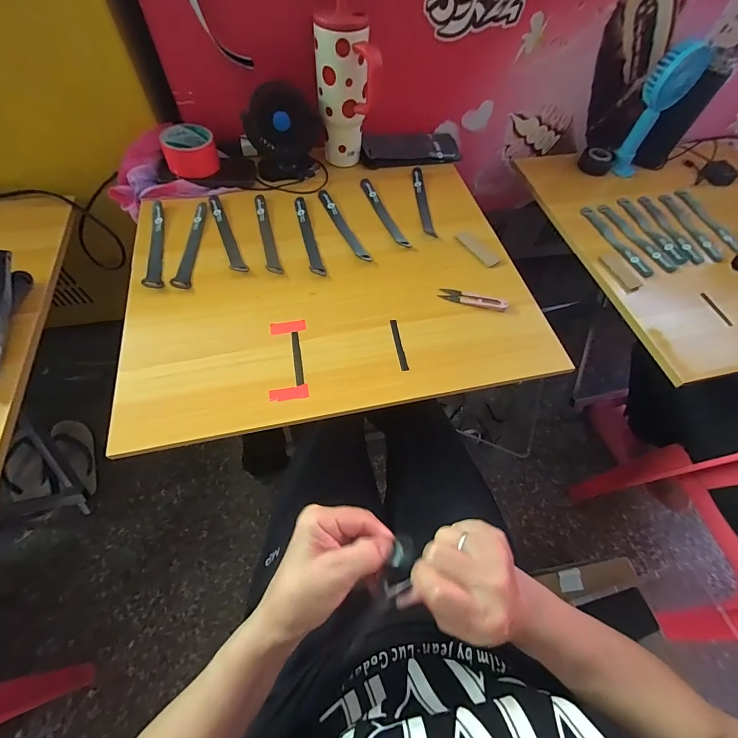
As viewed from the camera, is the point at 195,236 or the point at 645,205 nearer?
the point at 195,236

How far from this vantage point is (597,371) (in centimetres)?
124.9

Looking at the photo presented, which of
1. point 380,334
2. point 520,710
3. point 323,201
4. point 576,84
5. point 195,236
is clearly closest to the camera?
point 520,710

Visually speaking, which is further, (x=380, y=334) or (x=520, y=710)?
(x=380, y=334)

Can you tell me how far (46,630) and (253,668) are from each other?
0.836m

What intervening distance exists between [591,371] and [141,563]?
1.479 metres

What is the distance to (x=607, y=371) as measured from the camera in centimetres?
121.8

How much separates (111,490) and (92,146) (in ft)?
2.643

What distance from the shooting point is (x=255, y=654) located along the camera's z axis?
0.253 metres

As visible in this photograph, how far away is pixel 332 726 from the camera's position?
0.967ft

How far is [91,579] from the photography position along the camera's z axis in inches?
31.49

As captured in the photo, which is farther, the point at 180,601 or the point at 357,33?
the point at 180,601

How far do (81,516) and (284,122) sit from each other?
3.267ft

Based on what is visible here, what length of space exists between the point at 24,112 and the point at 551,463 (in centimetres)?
145.6

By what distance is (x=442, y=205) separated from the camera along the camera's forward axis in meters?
0.651

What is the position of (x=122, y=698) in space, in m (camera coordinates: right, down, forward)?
(-0.502, 0.671, 0.718)

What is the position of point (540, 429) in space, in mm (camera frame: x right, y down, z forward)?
(513, 181, 1056)

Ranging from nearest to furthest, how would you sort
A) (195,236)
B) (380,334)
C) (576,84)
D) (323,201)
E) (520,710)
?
1. (520,710)
2. (380,334)
3. (195,236)
4. (323,201)
5. (576,84)

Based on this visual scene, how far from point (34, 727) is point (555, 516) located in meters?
1.194

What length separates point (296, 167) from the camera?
67.4 cm

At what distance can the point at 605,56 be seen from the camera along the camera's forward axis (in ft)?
2.266

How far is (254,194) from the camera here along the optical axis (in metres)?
0.637

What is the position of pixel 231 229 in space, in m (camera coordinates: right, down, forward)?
(-0.232, -0.235, 0.593)
